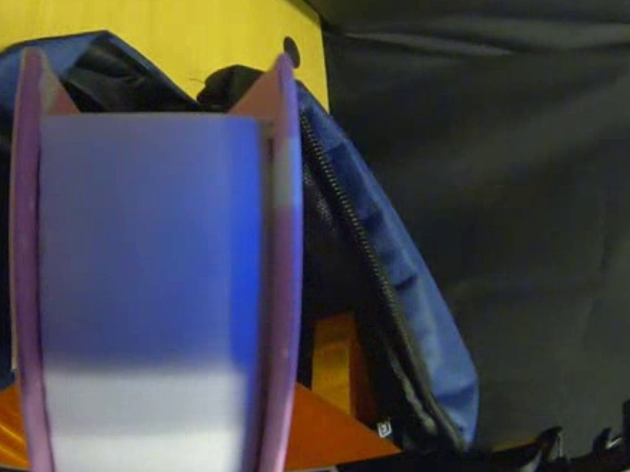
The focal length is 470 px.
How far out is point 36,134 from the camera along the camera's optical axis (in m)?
0.055

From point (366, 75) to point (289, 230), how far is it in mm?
864

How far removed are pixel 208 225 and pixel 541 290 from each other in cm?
120.2

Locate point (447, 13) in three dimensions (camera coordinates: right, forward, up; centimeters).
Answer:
(24.8, 66.5, 39.1)

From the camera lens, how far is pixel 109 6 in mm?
311

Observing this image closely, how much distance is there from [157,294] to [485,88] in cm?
89.5

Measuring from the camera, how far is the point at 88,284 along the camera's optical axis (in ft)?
0.193

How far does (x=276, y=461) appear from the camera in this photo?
0.070 m

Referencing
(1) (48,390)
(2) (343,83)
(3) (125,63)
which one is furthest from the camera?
(2) (343,83)

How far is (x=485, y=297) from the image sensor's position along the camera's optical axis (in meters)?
1.137

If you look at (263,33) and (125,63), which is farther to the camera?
(263,33)

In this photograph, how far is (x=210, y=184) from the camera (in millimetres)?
64

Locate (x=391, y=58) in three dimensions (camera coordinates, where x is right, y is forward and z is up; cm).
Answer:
(16.6, 82.6, 37.4)

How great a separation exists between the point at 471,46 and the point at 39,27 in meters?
0.757

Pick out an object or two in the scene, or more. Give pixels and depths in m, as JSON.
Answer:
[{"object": "book", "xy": [148, 307], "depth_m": 0.062}]

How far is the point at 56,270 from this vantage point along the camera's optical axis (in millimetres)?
57

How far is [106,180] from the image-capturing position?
0.059 metres

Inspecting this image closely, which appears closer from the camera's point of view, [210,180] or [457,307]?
[210,180]
